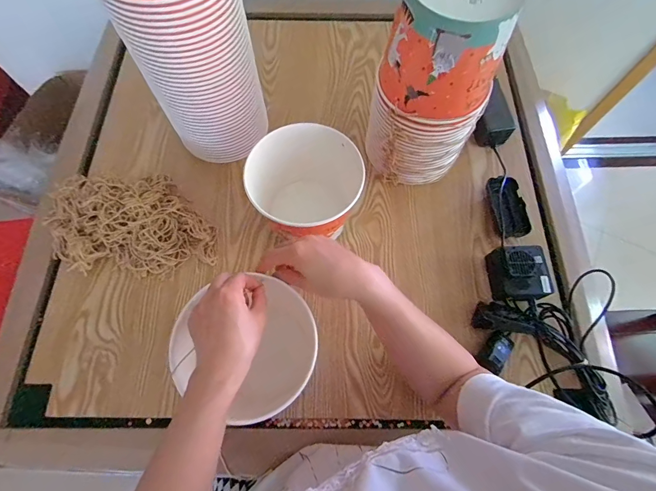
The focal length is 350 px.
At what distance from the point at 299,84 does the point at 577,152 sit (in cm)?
153.2

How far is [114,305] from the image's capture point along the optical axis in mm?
525

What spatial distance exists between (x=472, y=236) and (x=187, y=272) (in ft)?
1.53

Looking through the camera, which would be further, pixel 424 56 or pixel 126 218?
pixel 126 218

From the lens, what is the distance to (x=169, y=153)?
24.84 inches

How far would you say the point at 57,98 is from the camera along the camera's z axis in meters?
0.97

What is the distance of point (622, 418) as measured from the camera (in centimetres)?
49.1

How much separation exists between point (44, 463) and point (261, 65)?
2.447 feet

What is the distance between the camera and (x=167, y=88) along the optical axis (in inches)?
19.78

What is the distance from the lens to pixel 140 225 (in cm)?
52.4

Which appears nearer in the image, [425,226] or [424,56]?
[424,56]

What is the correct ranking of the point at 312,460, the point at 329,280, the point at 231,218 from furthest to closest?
the point at 231,218, the point at 312,460, the point at 329,280

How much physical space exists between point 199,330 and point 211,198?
316mm

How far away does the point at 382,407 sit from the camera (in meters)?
0.49

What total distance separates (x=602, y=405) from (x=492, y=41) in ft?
1.65

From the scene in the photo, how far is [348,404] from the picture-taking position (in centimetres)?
49.2

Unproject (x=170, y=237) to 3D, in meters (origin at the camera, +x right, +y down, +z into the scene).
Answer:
(-0.247, -0.013, 0.540)

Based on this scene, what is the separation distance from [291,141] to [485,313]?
15.20 inches

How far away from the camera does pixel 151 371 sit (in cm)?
50.1

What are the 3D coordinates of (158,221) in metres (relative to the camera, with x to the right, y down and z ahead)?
(-0.260, -0.037, 0.531)

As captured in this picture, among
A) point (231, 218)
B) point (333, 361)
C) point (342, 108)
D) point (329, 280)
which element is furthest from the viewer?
point (342, 108)

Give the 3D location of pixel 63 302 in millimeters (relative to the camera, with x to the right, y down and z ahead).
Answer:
(-402, 87, 525)

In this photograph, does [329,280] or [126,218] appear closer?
[329,280]
